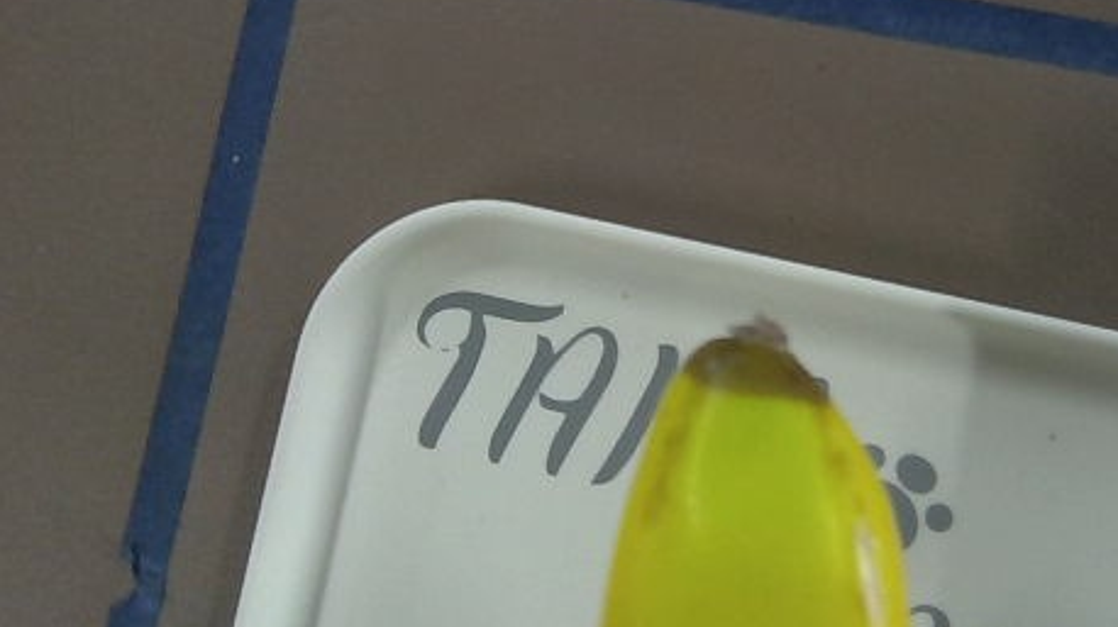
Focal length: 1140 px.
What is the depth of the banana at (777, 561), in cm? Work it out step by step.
Physical size ≈ 3.3 cm
Opposite edges: (613, 561), (899, 561)
Size in the image = 899 - 613 = 286 px
Distance = focal length × physical size / size in the image = 1140 × 3.3 / 286 = 13.2 cm
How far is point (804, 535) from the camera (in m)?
0.125
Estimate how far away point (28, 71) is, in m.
0.231
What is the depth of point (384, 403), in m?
0.216
